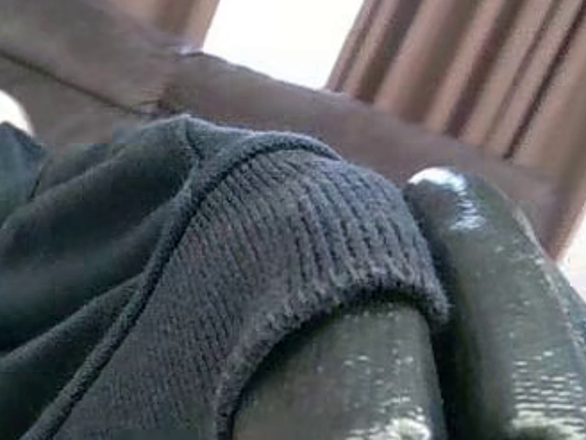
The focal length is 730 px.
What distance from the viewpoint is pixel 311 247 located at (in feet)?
0.217

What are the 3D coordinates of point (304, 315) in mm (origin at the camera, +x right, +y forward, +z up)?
(1, 61, -8)

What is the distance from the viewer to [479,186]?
0.288ft

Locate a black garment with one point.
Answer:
(54,389)

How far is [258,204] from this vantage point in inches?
3.14

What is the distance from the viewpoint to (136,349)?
0.097 m

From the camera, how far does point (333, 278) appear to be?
62 millimetres

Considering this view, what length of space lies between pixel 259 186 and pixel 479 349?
0.033 m

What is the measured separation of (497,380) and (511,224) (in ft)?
0.081

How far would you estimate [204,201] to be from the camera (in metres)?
0.093

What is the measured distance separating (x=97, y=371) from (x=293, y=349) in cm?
5.5

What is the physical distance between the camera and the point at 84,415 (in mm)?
101

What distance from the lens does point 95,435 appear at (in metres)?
0.097

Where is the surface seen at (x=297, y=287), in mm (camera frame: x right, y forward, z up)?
(0, 63, -6)
